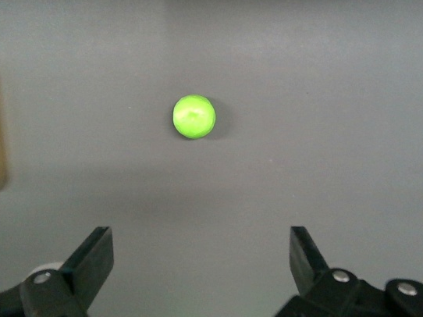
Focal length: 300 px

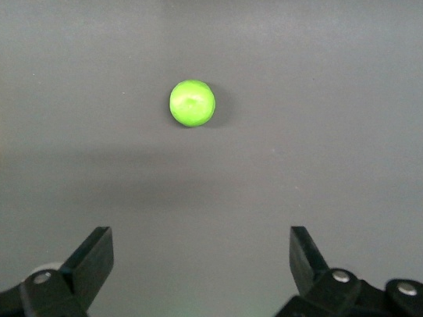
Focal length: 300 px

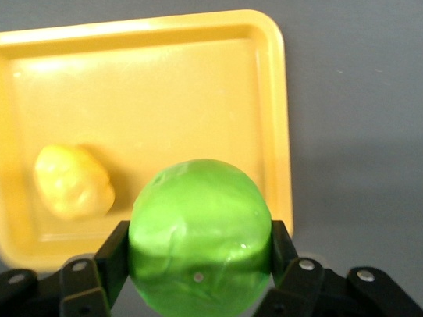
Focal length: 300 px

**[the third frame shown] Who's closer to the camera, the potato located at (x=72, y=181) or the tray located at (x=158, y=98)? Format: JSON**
{"value": "potato"}

